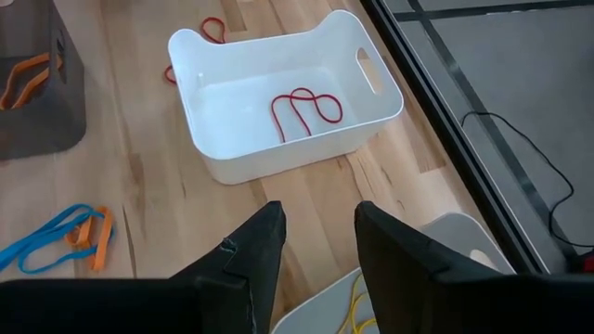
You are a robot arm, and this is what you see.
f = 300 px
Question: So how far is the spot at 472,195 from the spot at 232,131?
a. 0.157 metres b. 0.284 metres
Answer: b.

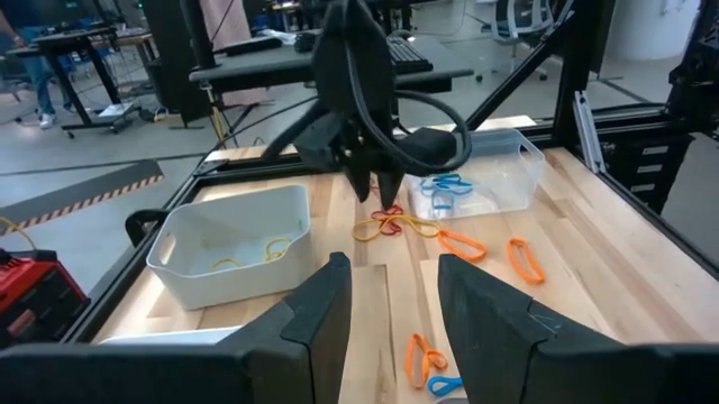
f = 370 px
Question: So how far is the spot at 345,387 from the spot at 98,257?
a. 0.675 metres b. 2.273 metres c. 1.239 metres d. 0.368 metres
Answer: b.

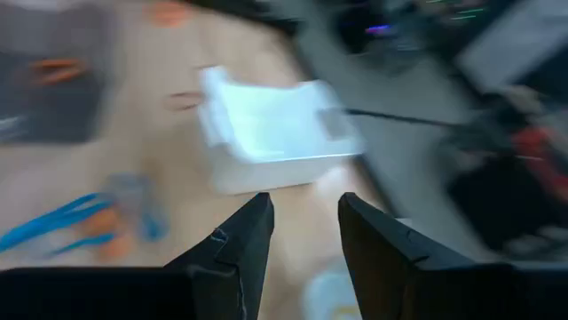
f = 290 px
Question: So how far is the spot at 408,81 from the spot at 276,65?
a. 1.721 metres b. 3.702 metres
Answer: b.

